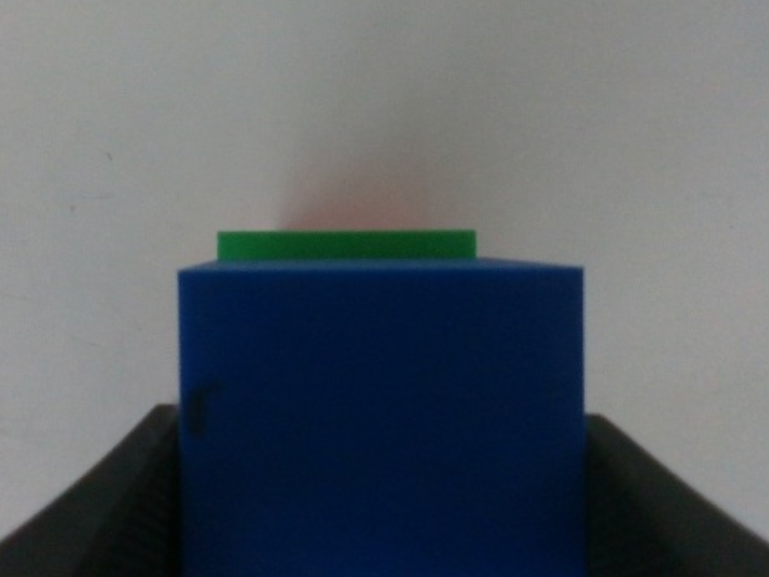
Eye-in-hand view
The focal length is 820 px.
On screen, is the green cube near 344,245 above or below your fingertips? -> above
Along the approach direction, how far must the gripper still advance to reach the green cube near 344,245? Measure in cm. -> 13.6
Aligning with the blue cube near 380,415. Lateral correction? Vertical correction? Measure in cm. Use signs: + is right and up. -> +0.1, +1.6
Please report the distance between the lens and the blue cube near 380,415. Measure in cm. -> 10.3
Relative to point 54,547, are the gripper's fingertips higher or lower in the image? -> higher
